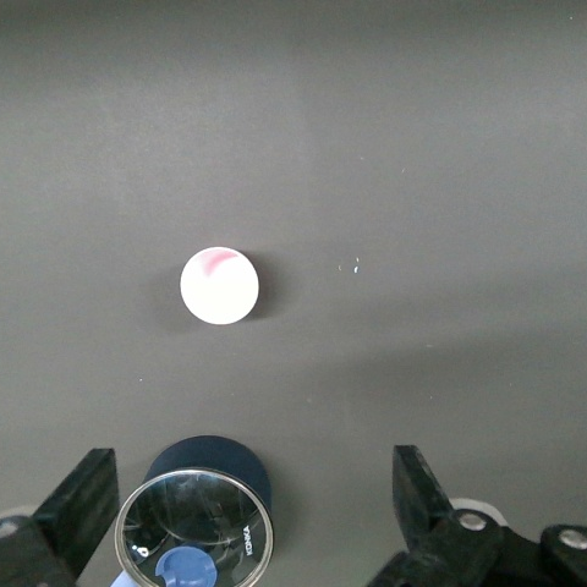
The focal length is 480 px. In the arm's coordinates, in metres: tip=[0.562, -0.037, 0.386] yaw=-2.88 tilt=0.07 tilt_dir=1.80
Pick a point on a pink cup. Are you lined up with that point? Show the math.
Pink cup: at (218, 286)
Spot straight below the gripper: (278, 299)
Error right in the picture ~ -0.057 m
Error up in the picture ~ 0.027 m
Picture right, in the arm's axes = (cos(yaw), sin(yaw)) = (cos(-2.88), sin(-2.88)) = (-0.966, -0.259)
Picture up, in the arm's axes = (-sin(yaw), cos(yaw)) = (0.259, -0.966)
Move = error right * picture right + error up * picture up = -0.057 * (-0.966, -0.259) + 0.027 * (0.259, -0.966) = (0.062, -0.011) m
Goal = tip + move = (0.562, -0.037) + (0.062, -0.011) = (0.624, -0.048) m
Length of the move = sqrt(0.062**2 + (-0.011)**2) = 0.063 m
Lined up (within 0.02 m)? 0.063 >= 0.02, so no
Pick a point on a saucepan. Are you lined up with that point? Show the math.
Saucepan: at (208, 526)
Spot straight below the gripper: (278, 299)
Error right in the picture ~ -0.082 m
Error up in the picture ~ -0.244 m
Picture right, in the arm's axes = (cos(yaw), sin(yaw)) = (cos(-2.88), sin(-2.88)) = (-0.966, -0.259)
Picture up, in the arm's axes = (-sin(yaw), cos(yaw)) = (0.259, -0.966)
Move = error right * picture right + error up * picture up = -0.082 * (-0.966, -0.259) + (-0.244) * (0.259, -0.966) = (0.016, 0.257) m
Goal = tip + move = (0.562, -0.037) + (0.016, 0.257) = (0.578, 0.220) m
Length of the move = sqrt(0.016**2 + 0.257**2) = 0.257 m
Lined up (within 0.02 m)? 0.257 >= 0.02, so no
